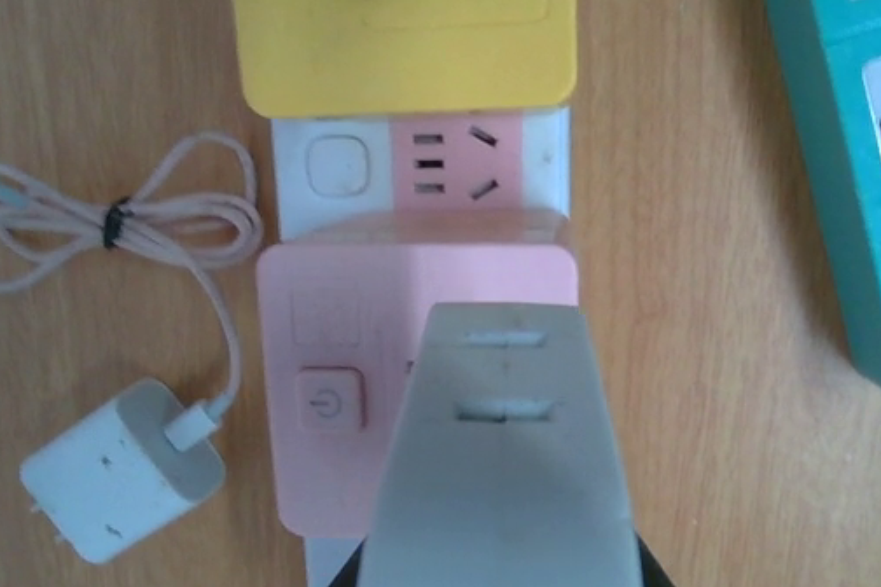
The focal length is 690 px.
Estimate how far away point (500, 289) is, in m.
0.111
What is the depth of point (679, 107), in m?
0.198
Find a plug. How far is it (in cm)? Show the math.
Location: (110, 479)
Edges: (50, 521), (209, 416)
Size in pixels = √((209 - 50)² + (521 - 416)²) = 191 px
True size ≈ 5.9 cm
Depth = focal length · true size / size in pixels = 690 · 5.9 / 191 = 21.3 cm
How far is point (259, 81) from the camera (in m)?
0.116
